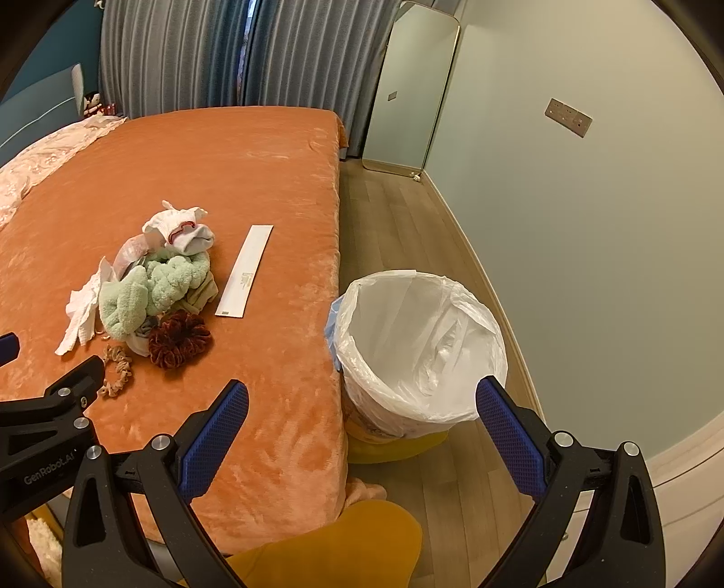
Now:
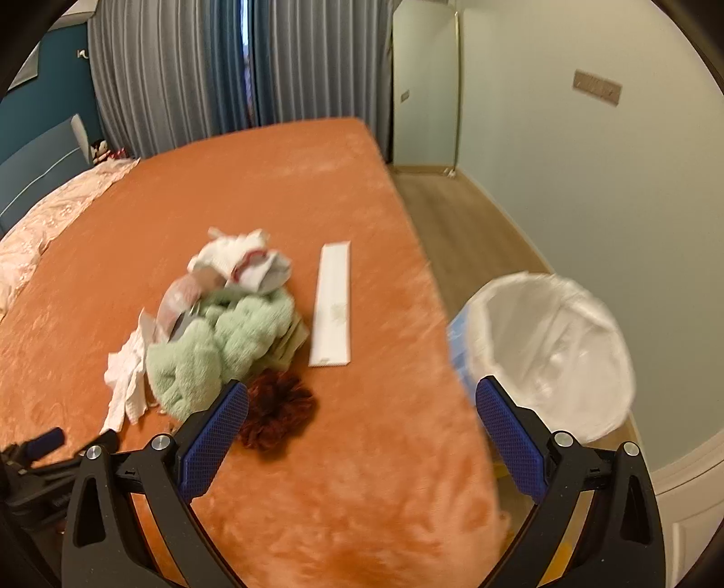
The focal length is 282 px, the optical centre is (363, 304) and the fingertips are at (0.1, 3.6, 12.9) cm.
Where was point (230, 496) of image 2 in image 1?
[140, 403]
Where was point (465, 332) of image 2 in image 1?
[339, 308]
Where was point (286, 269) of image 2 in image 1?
[208, 239]
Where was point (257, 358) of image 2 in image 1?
[175, 300]
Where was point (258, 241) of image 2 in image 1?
[193, 215]
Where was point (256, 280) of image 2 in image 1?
[184, 244]
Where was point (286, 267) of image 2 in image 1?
[209, 238]
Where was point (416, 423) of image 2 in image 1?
[281, 371]
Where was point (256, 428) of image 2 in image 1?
[164, 350]
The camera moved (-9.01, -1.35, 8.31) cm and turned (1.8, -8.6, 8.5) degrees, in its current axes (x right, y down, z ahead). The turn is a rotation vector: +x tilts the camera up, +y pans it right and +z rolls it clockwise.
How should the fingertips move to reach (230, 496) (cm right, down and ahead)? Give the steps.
Same point in image 1: (140, 403)
Lens distortion: too large to triangulate
Depth ≈ 19.9 cm
Right of the camera ≈ -12.7 cm
Down from the camera ≈ 18.3 cm
Offset = (right, down, depth) - fingertips = (-12.7, 18.3, 19.9) - (0.1, 3.6, 12.9) = (-12.8, 14.7, 7.0) cm
Is that point where the fingertips would close? no
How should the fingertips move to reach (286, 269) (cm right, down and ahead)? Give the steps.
Same point in image 1: (208, 239)
Lens distortion: too large to triangulate
Depth ≈ 29.9 cm
Right of the camera ≈ -8.5 cm
Down from the camera ≈ -3.8 cm
Offset = (right, down, depth) - fingertips = (-8.5, -3.8, 29.9) - (0.1, 3.6, 12.9) = (-8.6, -7.4, 17.0) cm
Is that point where the fingertips would close? no
